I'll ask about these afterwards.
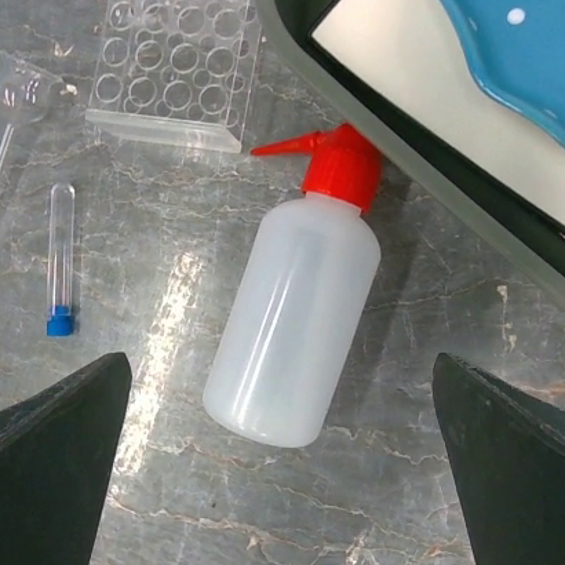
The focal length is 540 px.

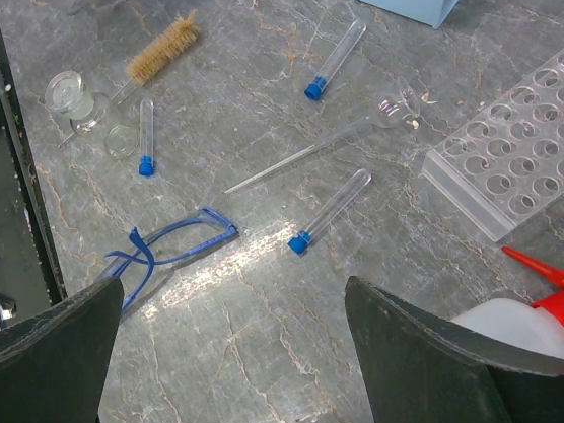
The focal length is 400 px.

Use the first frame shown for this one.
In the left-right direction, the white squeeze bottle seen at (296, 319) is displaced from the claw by seven millimetres to the right.
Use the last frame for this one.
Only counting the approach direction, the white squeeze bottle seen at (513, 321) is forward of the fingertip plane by twenty-nine millimetres.
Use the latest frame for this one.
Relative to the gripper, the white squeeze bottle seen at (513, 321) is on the right.
